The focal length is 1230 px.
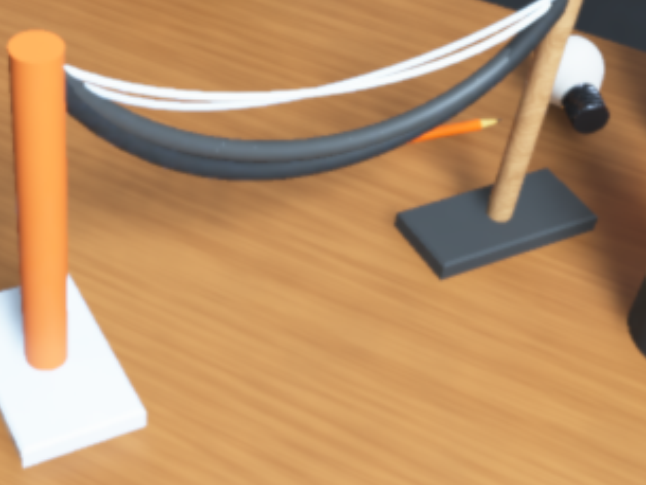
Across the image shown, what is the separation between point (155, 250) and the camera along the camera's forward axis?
2.463ft

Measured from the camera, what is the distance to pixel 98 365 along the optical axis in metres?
0.660

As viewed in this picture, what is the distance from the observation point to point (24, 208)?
1.877ft

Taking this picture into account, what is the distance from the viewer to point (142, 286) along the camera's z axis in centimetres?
72.7

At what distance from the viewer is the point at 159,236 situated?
2.495ft
